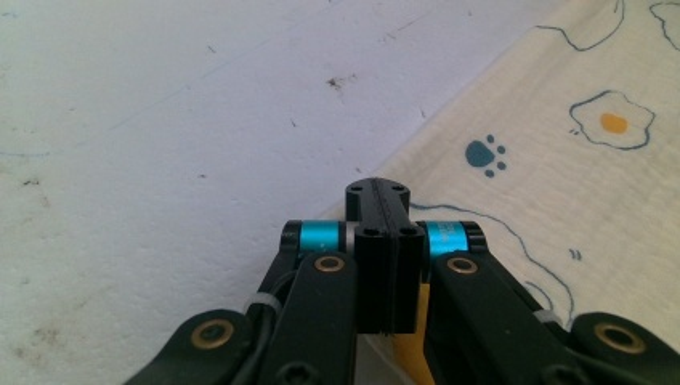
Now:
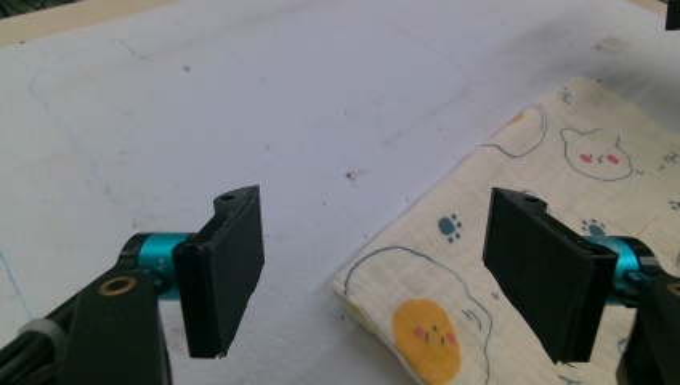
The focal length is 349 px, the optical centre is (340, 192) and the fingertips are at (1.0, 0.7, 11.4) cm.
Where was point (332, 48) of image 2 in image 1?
out of view
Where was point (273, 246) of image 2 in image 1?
[210, 190]
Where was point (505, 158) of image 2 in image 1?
[570, 48]
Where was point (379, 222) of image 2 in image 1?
[380, 147]
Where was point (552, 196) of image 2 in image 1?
[652, 95]
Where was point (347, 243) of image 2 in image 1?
[329, 181]
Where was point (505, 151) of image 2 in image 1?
[569, 40]
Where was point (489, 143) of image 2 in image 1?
[547, 25]
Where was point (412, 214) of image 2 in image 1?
[430, 135]
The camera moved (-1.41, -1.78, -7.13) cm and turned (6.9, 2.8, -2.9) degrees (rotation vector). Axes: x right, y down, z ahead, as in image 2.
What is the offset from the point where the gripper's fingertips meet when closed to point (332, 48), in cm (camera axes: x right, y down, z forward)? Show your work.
Same point in image 1: out of view, so can't triangulate
Depth by eye ≈ 30.2 cm
Right of the camera = (x − centre x) × depth ÷ focal length = (332 − 340) × 30.2 ÷ 349 = -0.7 cm
Down from the camera = (y − centre y) × depth ÷ focal length = (48 − 192) × 30.2 ÷ 349 = -12.5 cm
Offset = (right, down, depth) − fingertips = (-0.7, -12.5, 30.2) − (1.0, 0.7, 11.4) = (-1.7, -13.2, 18.8) cm
Between the fingers? no
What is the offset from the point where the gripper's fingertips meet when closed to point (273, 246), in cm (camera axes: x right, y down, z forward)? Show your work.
Same point in image 1: (210, 190)
Lens distortion: small
With the camera's turn undone = (210, 190) rotated by (-6.9, -2.8, 2.9) degrees = (189, 225)
Disparity in x = 189 − 273 = -84 px
Pixels from centre = 189 − 340 = -151 px
Depth = (focal length × move right − pixels from centre × move ahead) ÷ disparity = (349 × (-1.41) − (-151) × (-7.13)) ÷ (-84) = (-492.09 − 1076.63) ÷ (-84) = -1568.72 ÷ (-84) = 18.7 cm
Right of the camera = (x − centre x) × depth ÷ focal length = (273 − 340) × 18.7 ÷ 349 = -3.6 cm
Down from the camera = (y − centre y) × depth ÷ focal length = (246 − 192) × 18.7 ÷ 349 = 2.9 cm
Offset = (right, down, depth) − fingertips = (-3.6, 2.9, 18.7) − (1.0, 0.7, 11.4) = (-4.6, 2.2, 7.3) cm
Between the fingers? no
